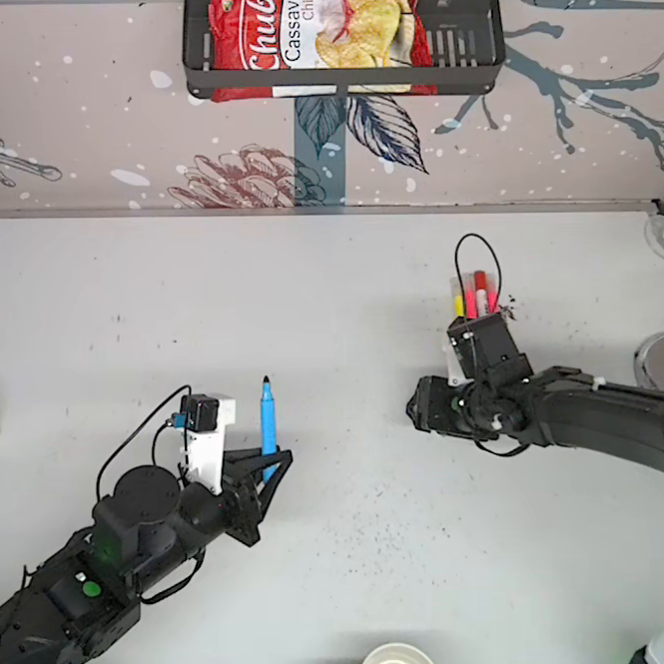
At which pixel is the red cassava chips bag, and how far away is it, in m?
(282, 24), 0.899 m
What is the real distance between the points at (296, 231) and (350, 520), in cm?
53.5
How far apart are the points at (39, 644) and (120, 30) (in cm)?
78.0
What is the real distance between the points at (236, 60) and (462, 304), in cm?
49.3
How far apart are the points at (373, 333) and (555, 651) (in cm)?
45.8
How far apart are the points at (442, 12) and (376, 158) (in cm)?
30.8
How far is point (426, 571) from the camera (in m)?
0.855
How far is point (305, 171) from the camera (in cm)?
122.9
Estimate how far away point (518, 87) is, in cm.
109.8
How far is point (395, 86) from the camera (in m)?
0.915
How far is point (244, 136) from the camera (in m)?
1.171
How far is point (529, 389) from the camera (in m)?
0.709
